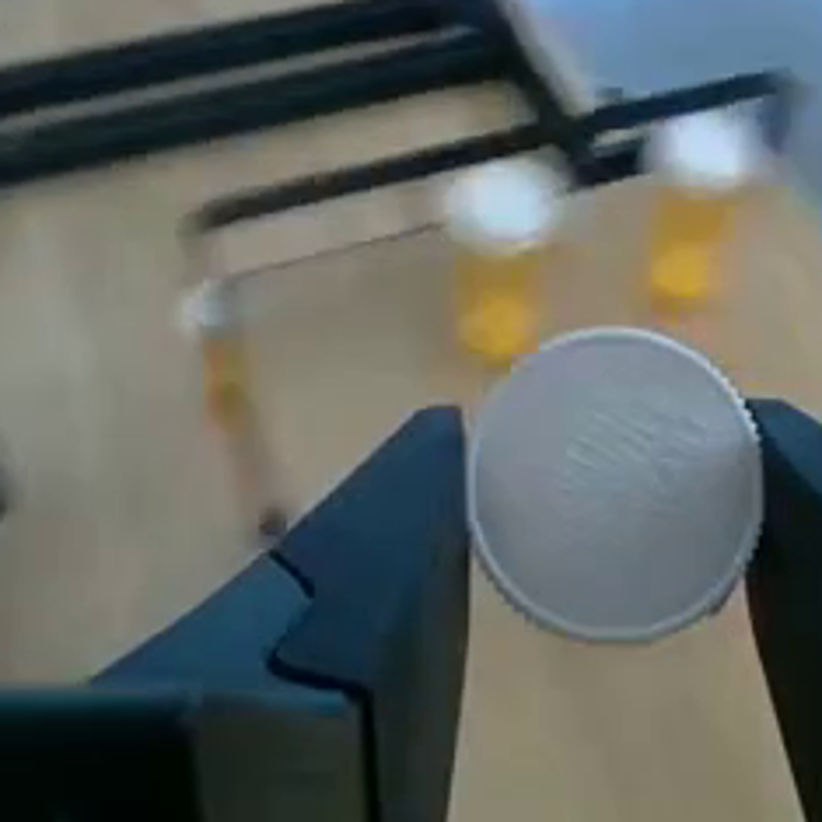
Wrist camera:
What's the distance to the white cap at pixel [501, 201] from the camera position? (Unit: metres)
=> 0.305 m
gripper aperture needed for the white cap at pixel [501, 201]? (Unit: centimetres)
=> 3.1 cm
